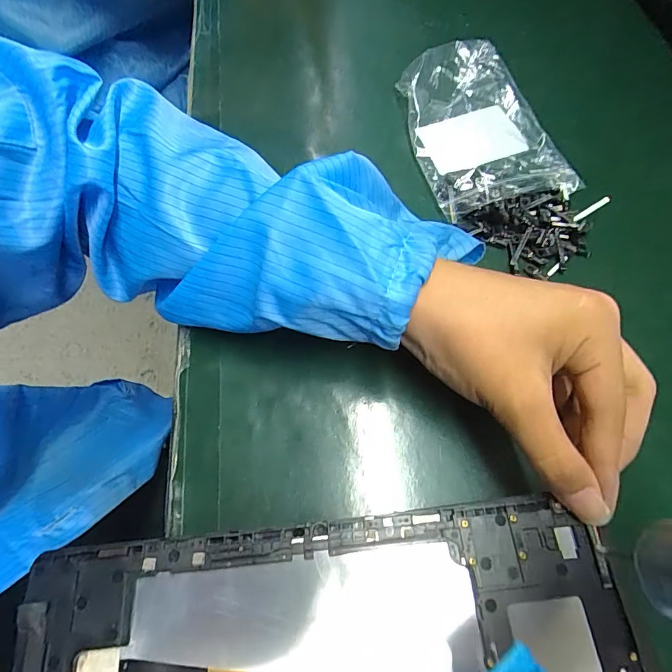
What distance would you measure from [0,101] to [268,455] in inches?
9.11

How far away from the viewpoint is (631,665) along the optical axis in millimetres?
169

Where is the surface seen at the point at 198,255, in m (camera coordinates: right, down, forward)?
(-0.073, -0.043, 0.230)

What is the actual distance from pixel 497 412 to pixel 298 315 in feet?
0.325

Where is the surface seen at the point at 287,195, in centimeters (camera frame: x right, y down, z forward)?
(-2.2, -6.4, 19.9)

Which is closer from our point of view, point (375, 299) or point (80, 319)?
point (375, 299)

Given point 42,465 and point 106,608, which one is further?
point 42,465

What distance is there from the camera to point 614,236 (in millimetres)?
286

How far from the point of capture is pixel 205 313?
23.5cm

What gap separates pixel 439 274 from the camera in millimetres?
194

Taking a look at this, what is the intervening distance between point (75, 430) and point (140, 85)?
0.863 ft

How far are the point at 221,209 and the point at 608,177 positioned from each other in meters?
0.261

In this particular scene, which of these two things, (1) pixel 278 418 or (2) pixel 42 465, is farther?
(2) pixel 42 465

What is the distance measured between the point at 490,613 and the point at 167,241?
0.756ft

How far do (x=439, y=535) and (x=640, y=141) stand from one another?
12.77 inches

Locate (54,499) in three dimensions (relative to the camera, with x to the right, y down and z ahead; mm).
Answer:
(-182, 106, 282)

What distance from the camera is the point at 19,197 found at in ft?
0.748

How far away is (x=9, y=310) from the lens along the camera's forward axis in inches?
11.34

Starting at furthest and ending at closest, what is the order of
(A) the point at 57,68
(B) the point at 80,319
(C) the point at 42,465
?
(B) the point at 80,319 > (C) the point at 42,465 > (A) the point at 57,68

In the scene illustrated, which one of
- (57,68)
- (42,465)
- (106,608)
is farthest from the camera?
(42,465)

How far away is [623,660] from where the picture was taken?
0.169 m

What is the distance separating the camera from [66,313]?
108.9cm

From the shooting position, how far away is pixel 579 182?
294 millimetres
